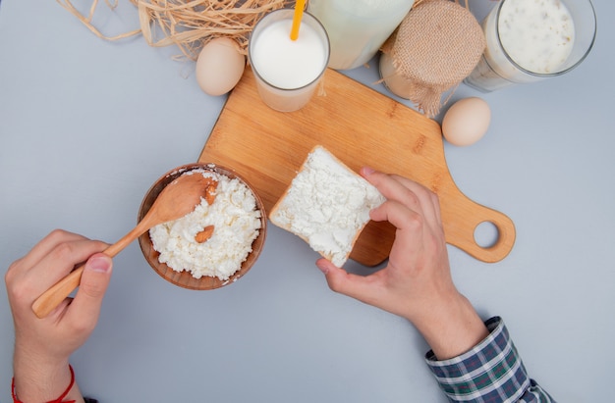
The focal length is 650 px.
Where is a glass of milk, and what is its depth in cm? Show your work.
Position in the image: (288, 59)
Opposite edges: (286, 111), (290, 9)
Apparent size = sqrt((290 - 286)^2 + (111 - 9)^2) = 102 px
Actual size: about 9.5 cm
Depth = focal length * actual size / apparent size = 650 * 9.5 / 102 = 60.5 cm
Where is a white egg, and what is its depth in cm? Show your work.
Position in the image: (219, 66)
Opposite edges: (210, 94), (229, 38)
Apparent size = sqrt((229 - 210)^2 + (94 - 38)^2) = 59 px
Actual size: about 5.8 cm
Depth = focal length * actual size / apparent size = 650 * 5.8 / 59 = 63.9 cm
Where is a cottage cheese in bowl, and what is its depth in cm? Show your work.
Position in the image: (208, 232)
Opposite edges: (165, 277), (251, 188)
Apparent size = sqrt((251 - 165)^2 + (277 - 188)^2) = 124 px
Actual size: about 11.8 cm
Depth = focal length * actual size / apparent size = 650 * 11.8 / 124 = 61.9 cm
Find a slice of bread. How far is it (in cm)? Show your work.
Position in the image: (326, 205)
Opposite edges: (317, 145), (335, 265)
Apparent size = sqrt((335 - 317)^2 + (265 - 145)^2) = 121 px
Actual size: about 11.7 cm
Depth = focal length * actual size / apparent size = 650 * 11.7 / 121 = 62.9 cm
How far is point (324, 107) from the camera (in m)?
0.68
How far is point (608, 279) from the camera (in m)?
0.73
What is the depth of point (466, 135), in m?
0.67
